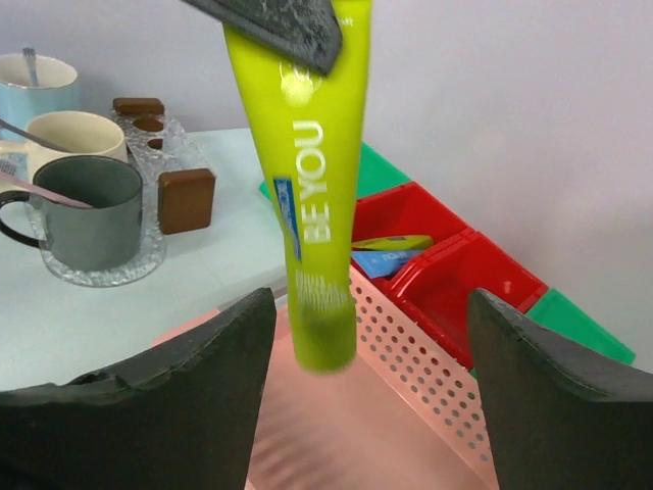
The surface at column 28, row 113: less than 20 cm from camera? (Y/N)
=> N
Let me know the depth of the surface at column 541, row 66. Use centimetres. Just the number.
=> 57.0
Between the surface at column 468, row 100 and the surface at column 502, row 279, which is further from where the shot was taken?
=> surface at column 468, row 100
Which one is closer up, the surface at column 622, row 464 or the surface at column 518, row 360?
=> surface at column 622, row 464
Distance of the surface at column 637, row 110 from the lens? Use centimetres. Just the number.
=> 49.2
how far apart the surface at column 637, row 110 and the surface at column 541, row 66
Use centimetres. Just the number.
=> 13.9
